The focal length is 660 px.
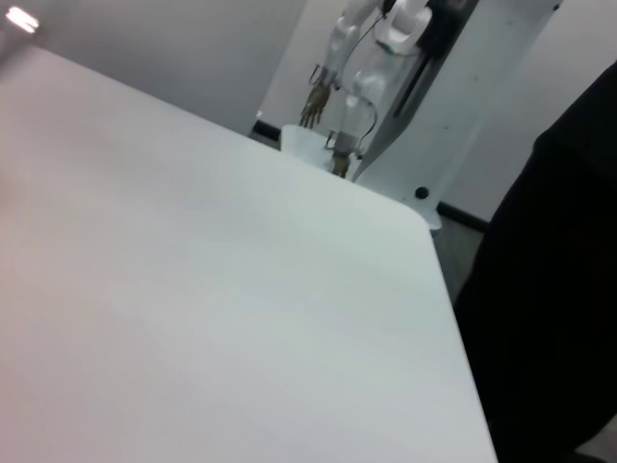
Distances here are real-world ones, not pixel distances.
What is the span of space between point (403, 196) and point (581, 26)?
1049 millimetres

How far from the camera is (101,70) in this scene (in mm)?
747

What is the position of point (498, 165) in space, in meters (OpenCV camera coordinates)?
(0.792, -0.274, 2.806)

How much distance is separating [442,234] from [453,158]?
0.813 m

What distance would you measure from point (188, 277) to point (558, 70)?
8.097ft

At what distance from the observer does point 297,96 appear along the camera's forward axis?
2570mm

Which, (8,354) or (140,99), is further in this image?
(140,99)

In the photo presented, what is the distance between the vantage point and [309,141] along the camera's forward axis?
2.215m

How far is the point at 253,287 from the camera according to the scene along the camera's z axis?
48.2cm

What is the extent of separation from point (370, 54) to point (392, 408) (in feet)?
4.710

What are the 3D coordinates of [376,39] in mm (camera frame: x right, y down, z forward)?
(173, -486, 1709)

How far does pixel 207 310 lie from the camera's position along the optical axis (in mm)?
437

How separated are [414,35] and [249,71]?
1.017 m

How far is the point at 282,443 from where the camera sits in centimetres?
36.7

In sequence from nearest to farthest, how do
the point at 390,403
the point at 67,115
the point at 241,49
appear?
the point at 390,403 < the point at 67,115 < the point at 241,49

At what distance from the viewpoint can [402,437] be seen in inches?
16.35

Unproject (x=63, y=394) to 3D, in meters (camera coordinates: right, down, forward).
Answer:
(-0.122, 0.081, 0.331)

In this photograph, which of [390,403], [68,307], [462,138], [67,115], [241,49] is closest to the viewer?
[68,307]

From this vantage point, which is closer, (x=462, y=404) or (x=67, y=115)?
(x=462, y=404)

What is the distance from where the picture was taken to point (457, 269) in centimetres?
258.9

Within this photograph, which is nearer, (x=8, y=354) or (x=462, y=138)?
(x=8, y=354)

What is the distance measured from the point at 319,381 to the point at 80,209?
207 mm

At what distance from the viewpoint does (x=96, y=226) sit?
0.463 m
